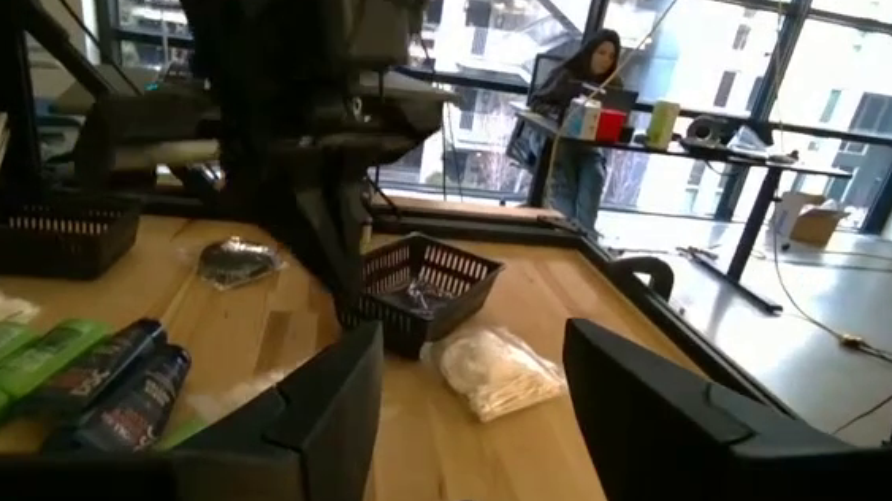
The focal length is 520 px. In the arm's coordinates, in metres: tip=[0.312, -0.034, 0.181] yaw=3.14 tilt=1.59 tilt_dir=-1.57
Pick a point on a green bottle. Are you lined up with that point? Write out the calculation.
Green bottle: pixel (16, 376)
Where the gripper would land if lowered vertically: below the picture
Error right in the picture: about -0.248 m
Error up in the picture: about 0.173 m
Picture right, in the arm's axes = (cos(yaw), sin(yaw)) = (cos(3.14), sin(3.14)) = (-1.000, 0.002)
Picture up, in the arm's axes = (-sin(yaw), cos(yaw)) = (-0.002, -1.000)
Move = error right * picture right + error up * picture up = -0.248 * (-1.000, 0.002) + 0.173 * (-0.002, -1.000) = (0.248, -0.173) m
Goal = tip + move = (0.312, -0.034) + (0.248, -0.173) = (0.560, -0.207) m
Distance to move = sqrt(0.248^2 + (-0.173)^2) = 0.302 m
Lined up (within 0.02 m)? 0.302 >= 0.02, so no
